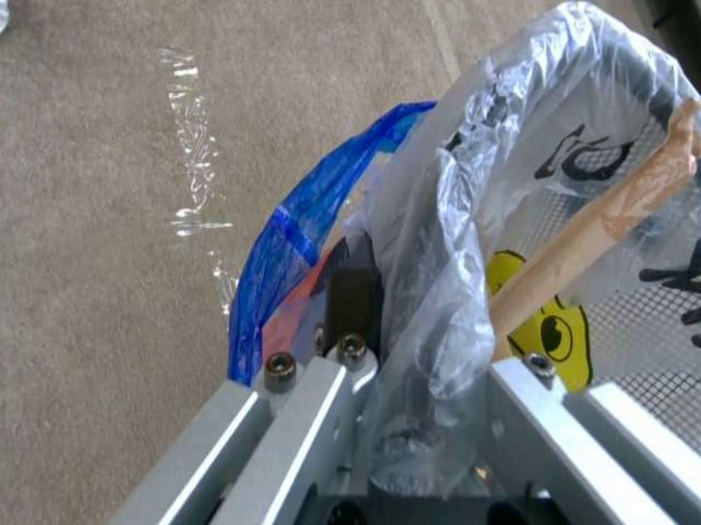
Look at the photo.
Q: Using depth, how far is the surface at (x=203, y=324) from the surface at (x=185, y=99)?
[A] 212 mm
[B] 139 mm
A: A
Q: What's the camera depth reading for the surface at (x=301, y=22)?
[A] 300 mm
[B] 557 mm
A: B
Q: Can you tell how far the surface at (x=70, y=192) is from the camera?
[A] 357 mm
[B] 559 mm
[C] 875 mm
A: A
